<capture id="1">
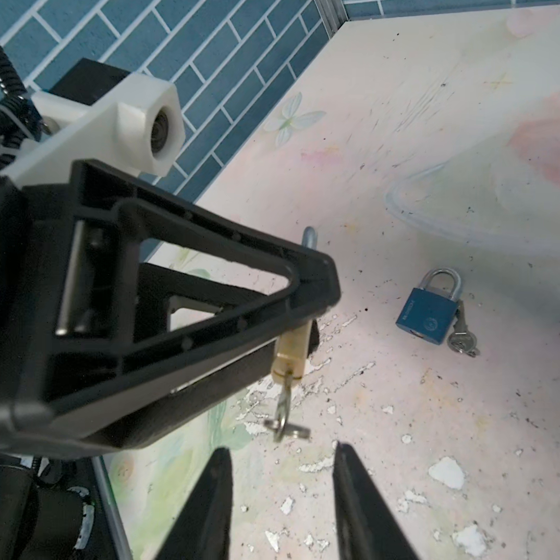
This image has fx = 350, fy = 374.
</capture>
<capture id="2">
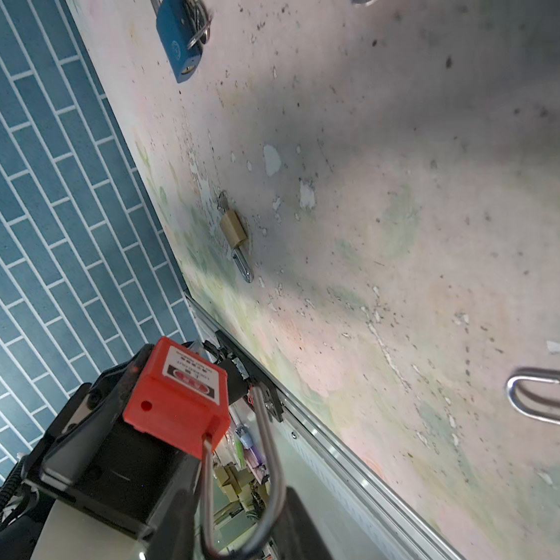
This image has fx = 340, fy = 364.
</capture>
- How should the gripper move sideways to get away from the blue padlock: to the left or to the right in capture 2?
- right
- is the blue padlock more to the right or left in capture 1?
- right
